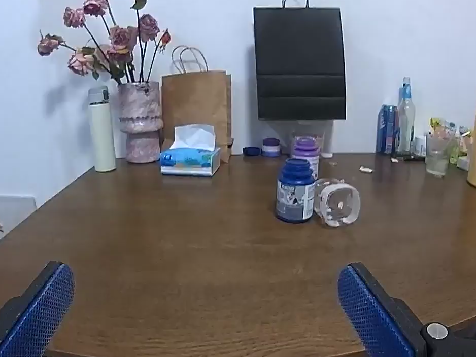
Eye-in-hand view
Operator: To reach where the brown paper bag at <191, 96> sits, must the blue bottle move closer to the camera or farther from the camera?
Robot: farther
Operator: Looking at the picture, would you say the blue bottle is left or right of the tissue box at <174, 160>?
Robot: right
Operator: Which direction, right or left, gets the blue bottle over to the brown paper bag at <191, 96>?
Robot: left
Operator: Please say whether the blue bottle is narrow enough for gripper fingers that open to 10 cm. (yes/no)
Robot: Yes
